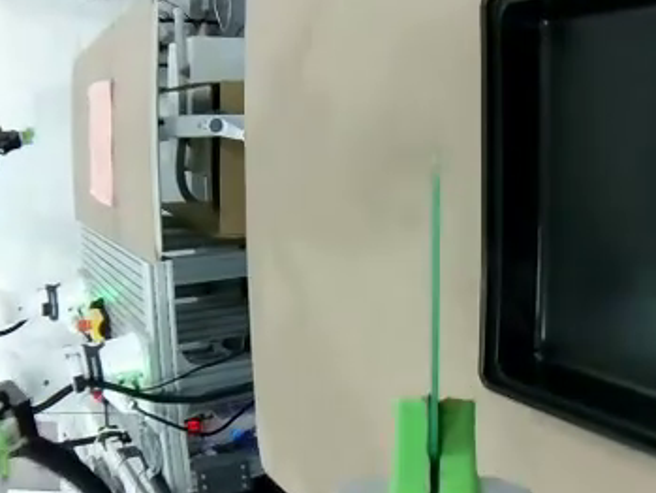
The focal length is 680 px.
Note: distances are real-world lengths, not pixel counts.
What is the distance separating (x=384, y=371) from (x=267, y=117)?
0.24 meters

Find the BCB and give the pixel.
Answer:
[435,296]

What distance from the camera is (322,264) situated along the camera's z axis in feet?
1.64

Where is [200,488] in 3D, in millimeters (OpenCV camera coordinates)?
(-336, 605, 1619)

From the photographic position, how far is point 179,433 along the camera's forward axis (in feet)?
5.20

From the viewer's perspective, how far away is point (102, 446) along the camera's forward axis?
6.888 feet

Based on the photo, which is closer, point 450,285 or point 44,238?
point 450,285

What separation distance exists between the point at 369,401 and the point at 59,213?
8.802 feet

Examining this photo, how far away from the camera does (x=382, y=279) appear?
1.419ft

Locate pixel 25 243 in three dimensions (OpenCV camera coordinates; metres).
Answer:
(-1.330, -0.015, 2.755)

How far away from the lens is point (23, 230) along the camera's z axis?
9.028 ft

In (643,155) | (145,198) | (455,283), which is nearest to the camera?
(643,155)

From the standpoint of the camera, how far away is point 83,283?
232.8 centimetres

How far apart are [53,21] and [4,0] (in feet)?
0.85

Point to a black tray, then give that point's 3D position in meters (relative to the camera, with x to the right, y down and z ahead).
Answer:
(632, 202), at (0.127, -0.019, 0.263)

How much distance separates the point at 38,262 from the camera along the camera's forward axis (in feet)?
9.12

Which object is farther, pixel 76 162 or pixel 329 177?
pixel 76 162

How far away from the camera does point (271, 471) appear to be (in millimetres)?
626

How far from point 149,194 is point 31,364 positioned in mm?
482
